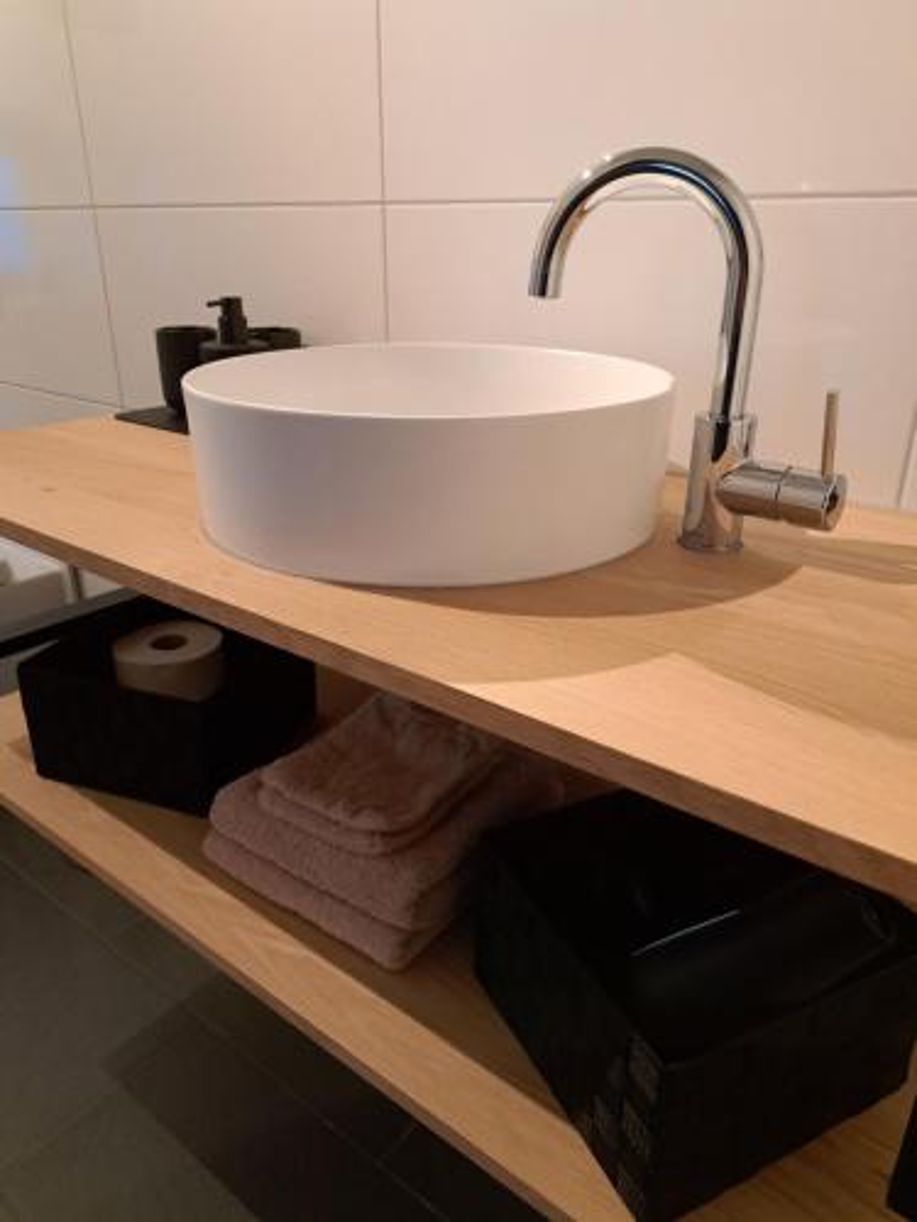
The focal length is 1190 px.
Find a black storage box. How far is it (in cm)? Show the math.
Location: (155, 722)
Endpoints: (25, 709), (311, 719)
Size in the image = √((311 − 25)² + (719 − 709)²) = 286 px
Physical size ≈ 28.3 cm
Distance = focal length × physical size / size in the image = 1190 × 28.3 / 286 = 117.8 cm
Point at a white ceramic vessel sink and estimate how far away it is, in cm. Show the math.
Location: (429, 458)
Endpoints: (194, 453), (663, 463)
Size in the image = √((663 − 194)² + (463 − 453)²) = 469 px
Physical size ≈ 34.8 cm
Distance = focal length × physical size / size in the image = 1190 × 34.8 / 469 = 88.3 cm
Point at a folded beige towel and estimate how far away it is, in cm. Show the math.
Location: (407, 868)
Endpoints: (223, 834), (561, 800)
Size in the image = √((561 − 223)² + (834 − 800)²) = 340 px
Physical size ≈ 29.1 cm
Distance = focal length × physical size / size in the image = 1190 × 29.1 / 340 = 101.8 cm
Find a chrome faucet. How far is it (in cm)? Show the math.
Location: (725, 419)
Endpoints: (627, 155), (788, 521)
Size in the image = √((788 − 627)² + (521 − 155)²) = 400 px
Physical size ≈ 30.3 cm
Distance = focal length × physical size / size in the image = 1190 × 30.3 / 400 = 90.1 cm
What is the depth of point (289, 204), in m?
1.406
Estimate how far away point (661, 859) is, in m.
0.983
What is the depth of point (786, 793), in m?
0.668
